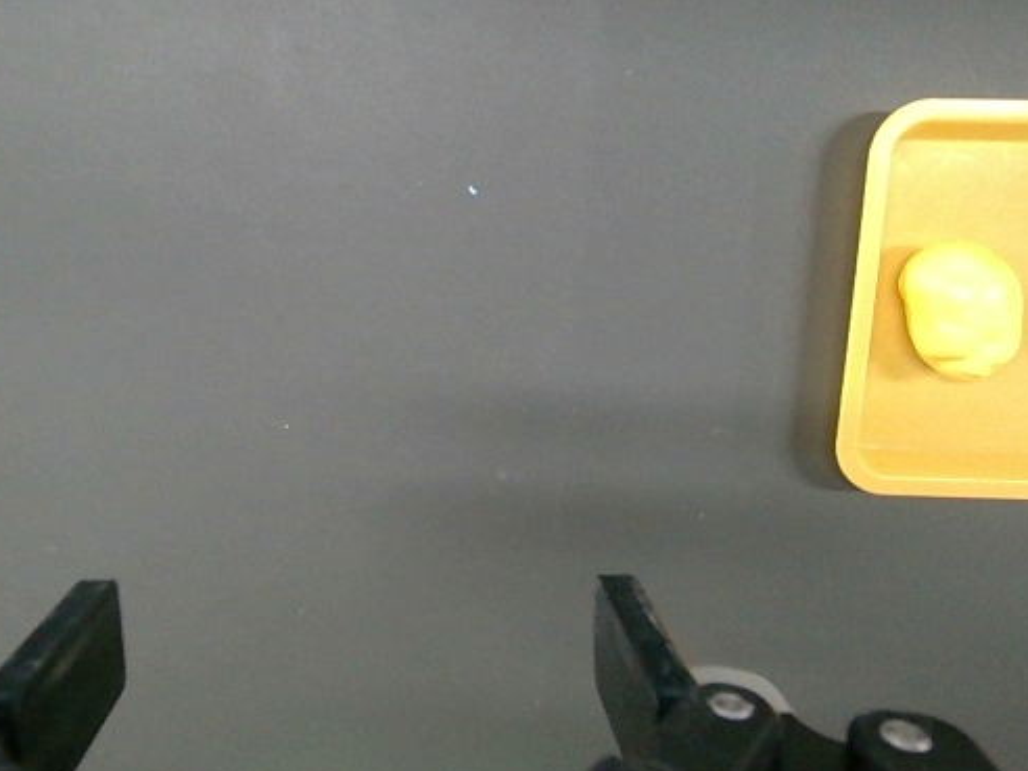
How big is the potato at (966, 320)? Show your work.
Actual span: about 9.4 cm
Opposite edges: (949, 243), (980, 380)
Apparent span = sqrt((980 - 949)^2 + (380 - 243)^2) = 140 px
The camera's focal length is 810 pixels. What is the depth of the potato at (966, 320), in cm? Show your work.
Depth = focal length * actual span / apparent span = 810 * 9.4 / 140 = 54.4 cm
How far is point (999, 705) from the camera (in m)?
0.60
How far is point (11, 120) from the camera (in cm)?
56.1
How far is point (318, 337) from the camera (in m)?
0.58
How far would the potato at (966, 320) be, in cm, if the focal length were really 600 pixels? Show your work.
Depth = focal length * actual span / apparent span = 600 * 9.4 / 140 = 40.3 cm
